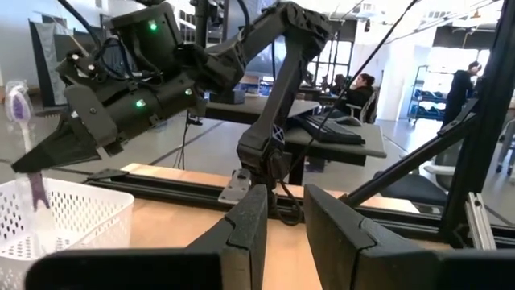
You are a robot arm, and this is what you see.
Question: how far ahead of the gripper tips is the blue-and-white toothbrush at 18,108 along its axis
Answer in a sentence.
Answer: Moving straight along its axis, the tool tip reaches the level of the blue-and-white toothbrush at 18,108 after 162 mm.

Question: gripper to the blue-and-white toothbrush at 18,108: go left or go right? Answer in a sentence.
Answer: To grasp the blue-and-white toothbrush at 18,108, the jaws have to slide left.

